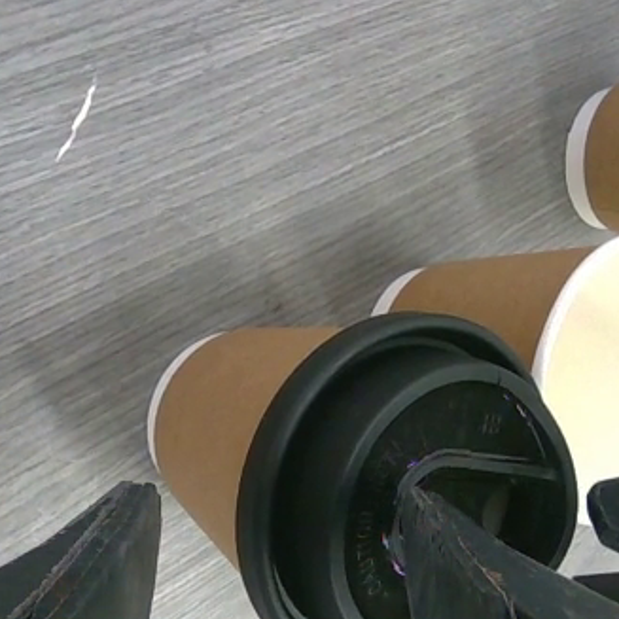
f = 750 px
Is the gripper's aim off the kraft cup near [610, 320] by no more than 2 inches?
no
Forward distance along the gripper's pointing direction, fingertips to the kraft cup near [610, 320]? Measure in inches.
2.8 inches
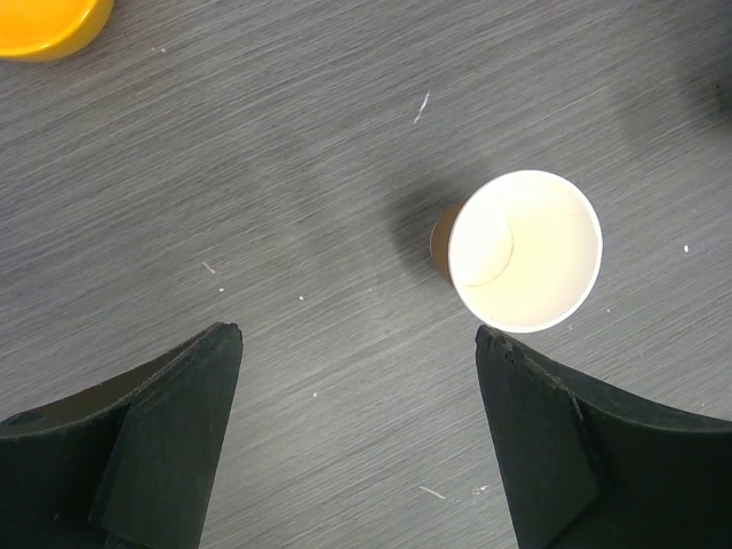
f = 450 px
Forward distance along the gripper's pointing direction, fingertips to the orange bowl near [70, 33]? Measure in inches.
6.5 inches
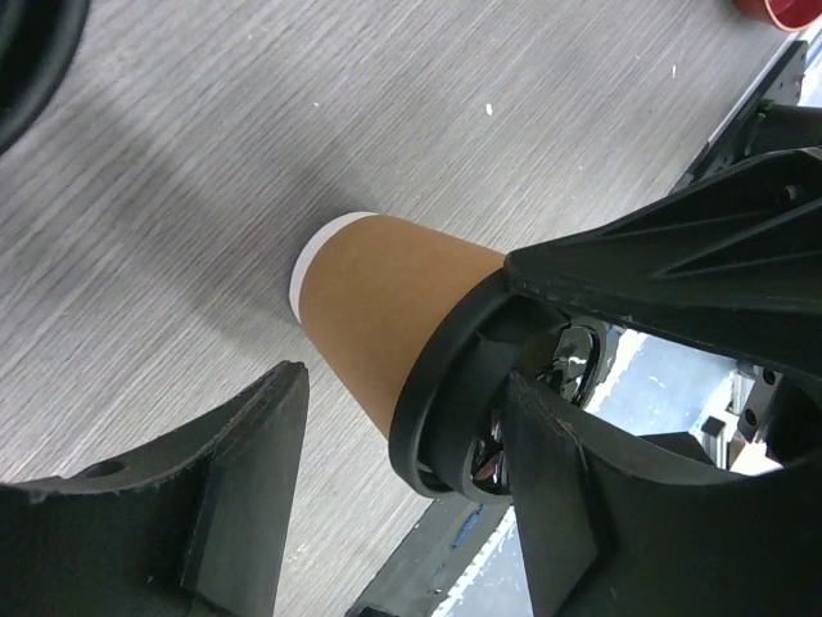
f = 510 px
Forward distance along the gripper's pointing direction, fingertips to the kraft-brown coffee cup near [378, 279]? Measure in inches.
1.3 inches
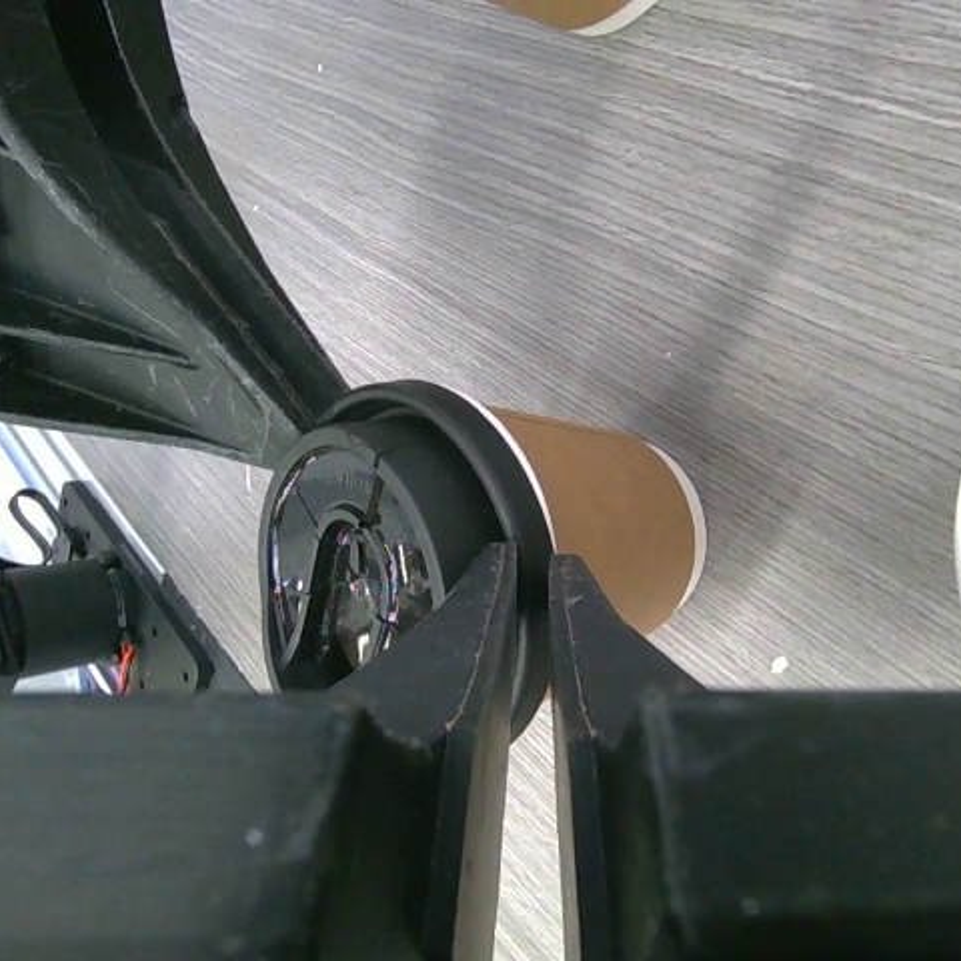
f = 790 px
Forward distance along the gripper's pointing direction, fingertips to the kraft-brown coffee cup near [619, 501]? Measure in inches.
1.4 inches
